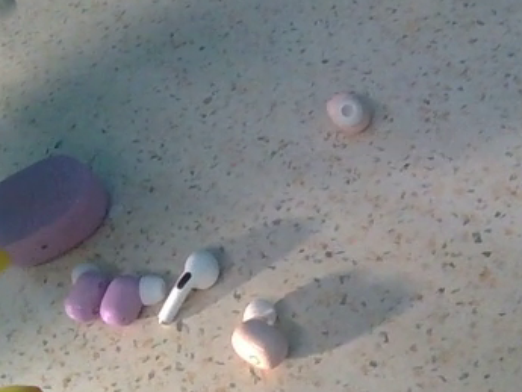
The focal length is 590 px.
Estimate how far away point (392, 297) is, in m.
0.224
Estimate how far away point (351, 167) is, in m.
0.259
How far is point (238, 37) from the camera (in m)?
0.320
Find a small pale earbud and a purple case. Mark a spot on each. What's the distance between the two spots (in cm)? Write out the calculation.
Small pale earbud: at (200, 274), depth: about 23.8 cm
Purple case: at (49, 206), depth: about 26.0 cm
Difference in the image plane: about 7.7 cm
Depth difference = 26.0 - 23.8 = 2.2 cm
Distance = sqrt(difference in the image plane^2 + depth difference^2) = sqrt(7.7^2 + 2.2^2) = 8.0 cm
